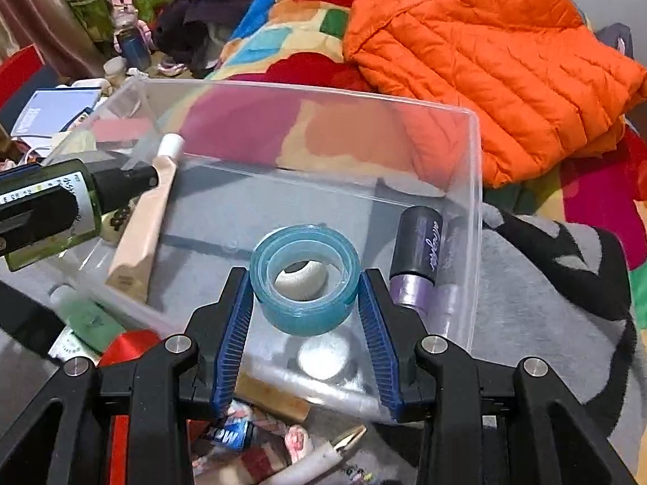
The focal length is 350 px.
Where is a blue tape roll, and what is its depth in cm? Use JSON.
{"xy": [298, 243], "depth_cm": 12.9}
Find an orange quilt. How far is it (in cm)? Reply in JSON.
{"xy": [519, 56], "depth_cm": 35.1}
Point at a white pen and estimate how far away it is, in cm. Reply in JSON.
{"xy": [329, 455], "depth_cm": 11.2}
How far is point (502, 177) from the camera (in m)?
0.330
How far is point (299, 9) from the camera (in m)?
0.634
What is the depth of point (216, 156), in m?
0.279
